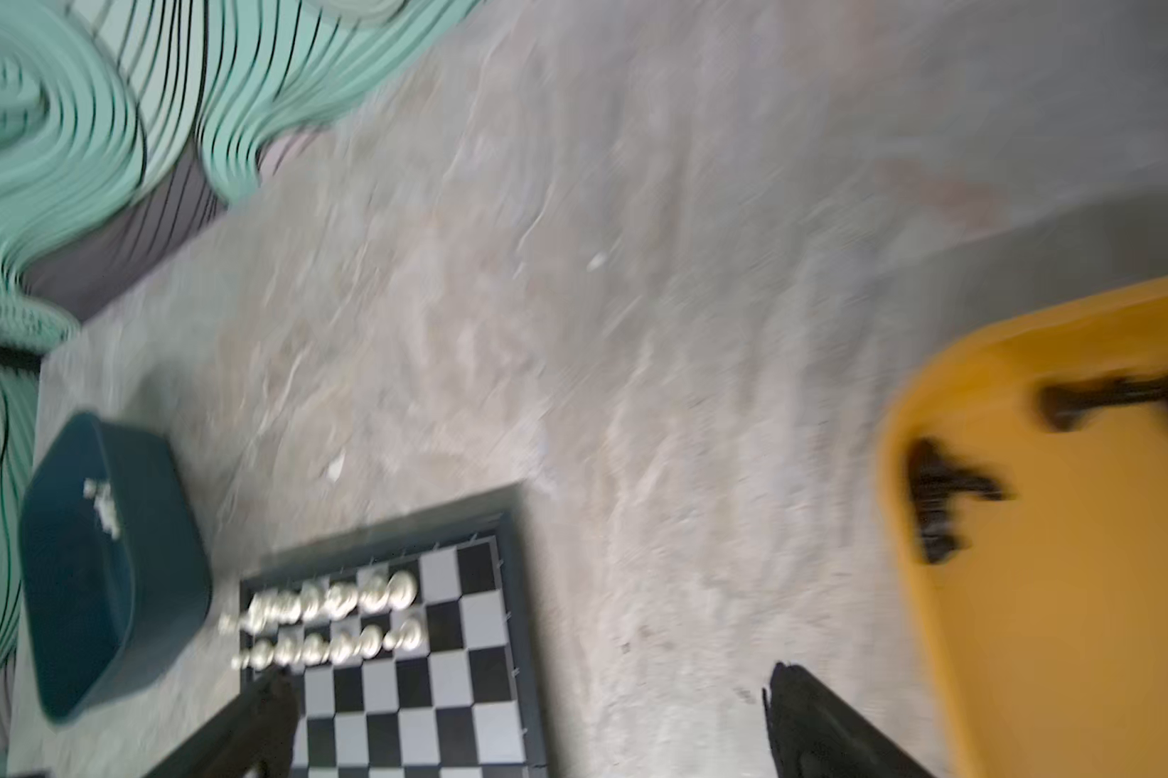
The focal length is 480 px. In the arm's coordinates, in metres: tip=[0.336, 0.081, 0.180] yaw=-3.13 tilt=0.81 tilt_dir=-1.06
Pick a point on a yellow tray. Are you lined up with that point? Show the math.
Yellow tray: pixel (1053, 614)
Spot straight below the gripper: (679, 594)
Offset right in the picture: about 0.140 m
Offset up in the picture: about -0.001 m
Picture right, in the arm's axes = (cos(yaw), sin(yaw)) = (cos(-3.13), sin(-3.13)) = (-1.000, -0.012)
Picture up, in the arm's axes = (-sin(yaw), cos(yaw)) = (0.012, -1.000)
Move = offset right * picture right + offset up * picture up = 0.140 * (-1.000, -0.012) + (-0.001) * (0.012, -1.000) = (-0.140, -0.001) m
New position = tip + move = (0.336, 0.081) + (-0.140, -0.001) = (0.196, 0.080) m
Distance to move = sqrt((-0.140)^2 + (-0.001)^2) = 0.140 m
Lined up (within 0.02 m)? 0.140 >= 0.02, so no
